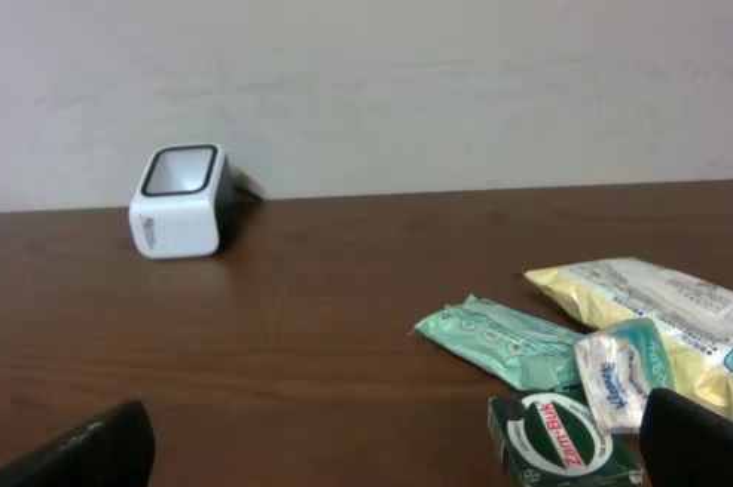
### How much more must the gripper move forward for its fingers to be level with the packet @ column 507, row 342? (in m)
Projected onto the approach axis, the distance from the fingertips to the packet @ column 507, row 342 comes to 0.198 m.

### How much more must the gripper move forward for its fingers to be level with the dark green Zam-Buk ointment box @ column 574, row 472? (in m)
Projected onto the approach axis, the distance from the fingertips to the dark green Zam-Buk ointment box @ column 574, row 472 comes to 0.106 m.

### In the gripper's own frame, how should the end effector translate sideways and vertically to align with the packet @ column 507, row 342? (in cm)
The in-plane displacement from the gripper axis to the packet @ column 507, row 342 amounts to 7.9 cm right and 10.8 cm down.

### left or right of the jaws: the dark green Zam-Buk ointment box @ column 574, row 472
Relative to my fingers, the dark green Zam-Buk ointment box @ column 574, row 472 is on my right.

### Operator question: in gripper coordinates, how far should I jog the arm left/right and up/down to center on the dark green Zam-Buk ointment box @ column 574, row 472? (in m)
To center the dark green Zam-Buk ointment box @ column 574, row 472 on the tool axis, the gripper moves 0.094 m right and 0.125 m down.

